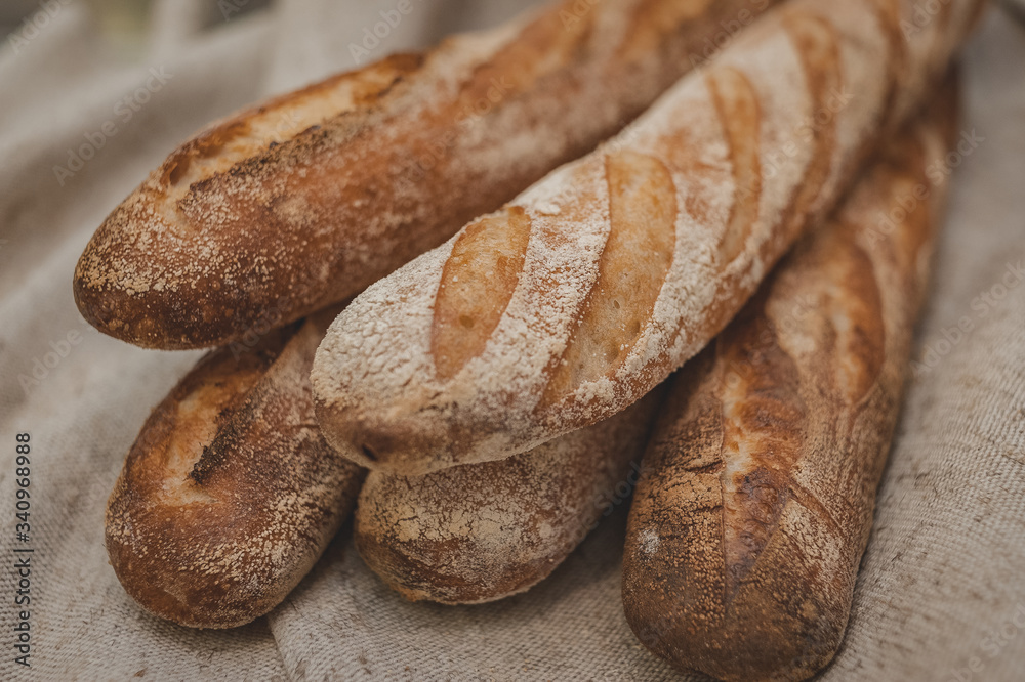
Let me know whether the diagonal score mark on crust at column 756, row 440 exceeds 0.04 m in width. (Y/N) N
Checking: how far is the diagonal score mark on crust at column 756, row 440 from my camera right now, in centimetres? 30.1
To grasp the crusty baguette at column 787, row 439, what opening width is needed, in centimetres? 7.4
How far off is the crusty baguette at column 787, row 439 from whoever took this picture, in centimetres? 30.1
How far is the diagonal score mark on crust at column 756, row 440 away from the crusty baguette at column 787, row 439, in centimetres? 1.0
